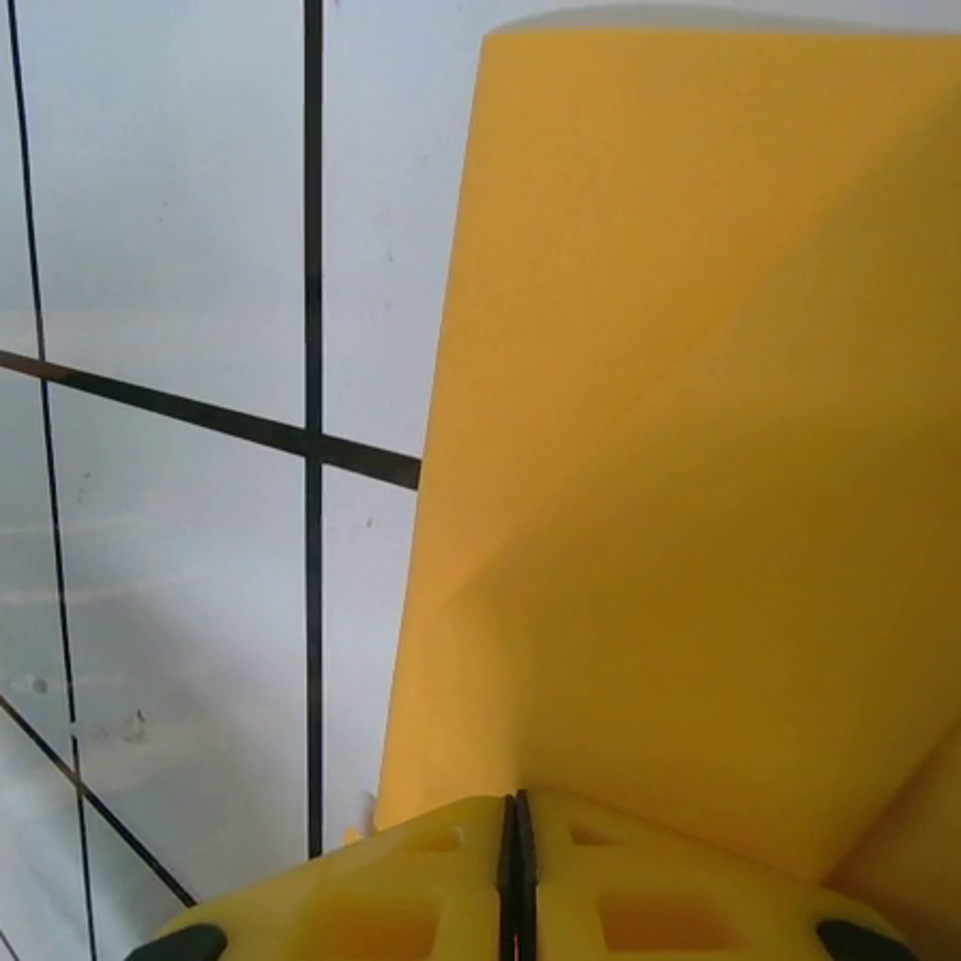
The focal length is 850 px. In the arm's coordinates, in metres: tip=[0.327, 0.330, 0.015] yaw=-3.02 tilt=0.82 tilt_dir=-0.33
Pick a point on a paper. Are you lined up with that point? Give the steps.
Paper: pixel (781, 472)
Spot straight below the gripper: (538, 827)
Gap right in the picture ≈ 0.029 m
Gap up in the picture ≈ 0.041 m
Picture right, in the arm's axes = (cos(yaw), sin(yaw)) = (cos(-3.02), sin(-3.02)) = (-0.993, -0.121)
Picture up, in the arm's axes = (-sin(yaw), cos(yaw)) = (0.121, -0.993)
Move = gap right × picture right + gap up × picture up = 0.029 × (-0.993, -0.121) + 0.041 × (0.121, -0.993) = (-0.024, -0.044) m
New position = tip + move = (0.327, 0.330) + (-0.024, -0.044) = (0.303, 0.286) m
Distance to move = √((-0.024)² + (-0.044)²) = 0.050 m
Lined up (within 0.02 m)? 0.050 ≥ 0.02, so no
